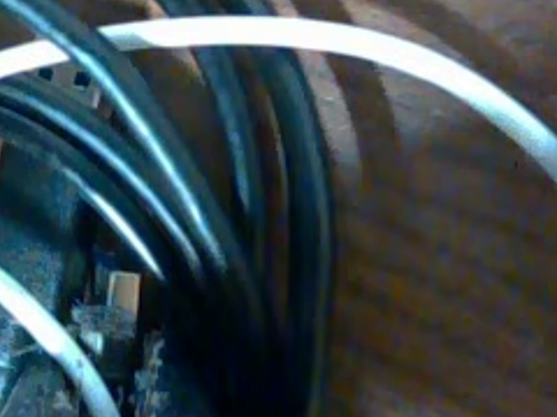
Query: The surface at (333, 353) is how far from the camera? [cm] Answer in a sentence.
Result: The depth of the surface at (333, 353) is 9.7 centimetres.
Query: What is the distance between the camera and the surface at (300, 17)? [cm] Answer in a sentence.
Result: The distance from the camera to the surface at (300, 17) is 9.4 centimetres.
Query: how far away is the surface at (439, 42) from the camera in this shot
[cm] Answer in a sentence.
Result: The surface at (439, 42) is at a depth of 8.9 centimetres.
Query: Depth estimate for the surface at (323, 364), please. [cm] Answer in a sentence.
Result: From where the picture was taken, the surface at (323, 364) is about 9.3 centimetres away.
